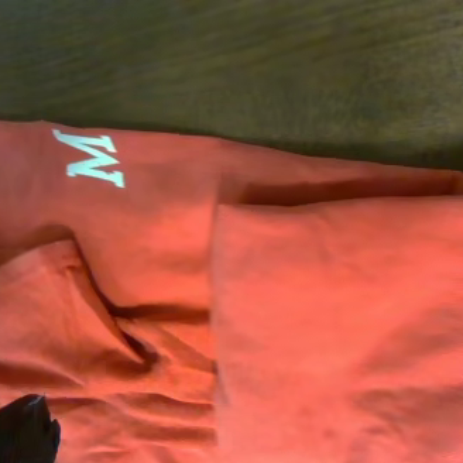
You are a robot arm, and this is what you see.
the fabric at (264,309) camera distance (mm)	202
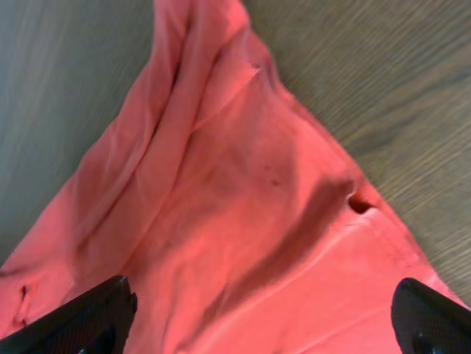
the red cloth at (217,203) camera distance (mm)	254
